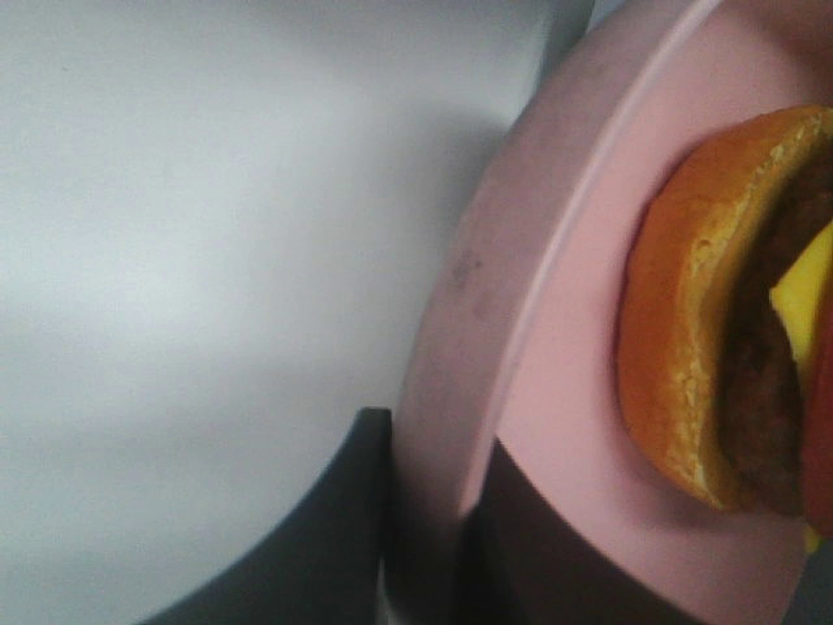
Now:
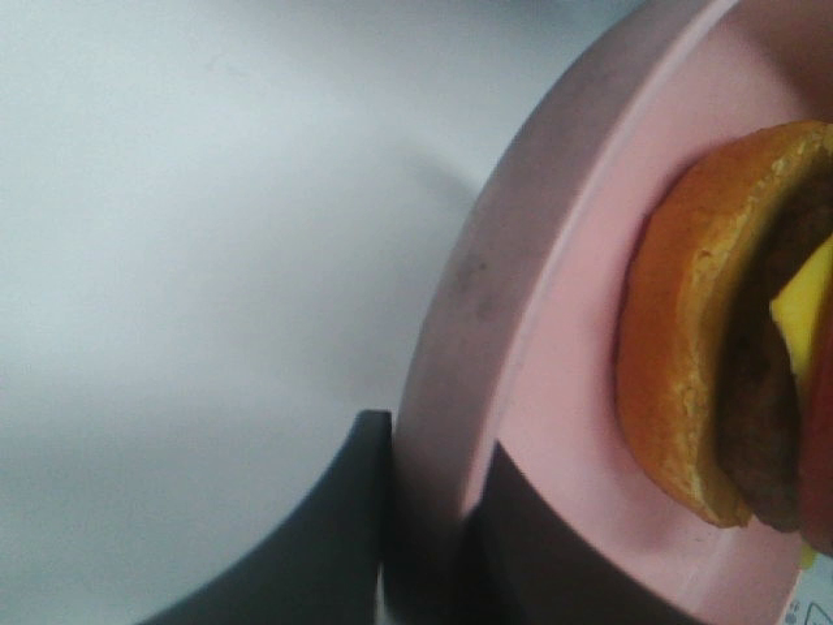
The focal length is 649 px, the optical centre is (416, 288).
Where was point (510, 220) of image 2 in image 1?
moved
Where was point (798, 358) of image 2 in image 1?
moved
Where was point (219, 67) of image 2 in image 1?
out of view
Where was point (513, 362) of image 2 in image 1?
moved
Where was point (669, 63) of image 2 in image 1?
moved
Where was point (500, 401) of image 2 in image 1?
moved
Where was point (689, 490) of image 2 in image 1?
moved
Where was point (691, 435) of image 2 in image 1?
moved
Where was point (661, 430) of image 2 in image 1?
moved
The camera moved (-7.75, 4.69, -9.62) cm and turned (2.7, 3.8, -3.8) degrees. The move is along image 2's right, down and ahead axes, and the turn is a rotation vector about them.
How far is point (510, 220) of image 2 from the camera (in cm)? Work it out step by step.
Same point in image 1: it moved, so can't triangulate
Depth by eye: about 8.7 cm
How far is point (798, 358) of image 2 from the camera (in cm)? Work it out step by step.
Same point in image 1: it moved, so can't triangulate
Depth by eye: about 11.7 cm
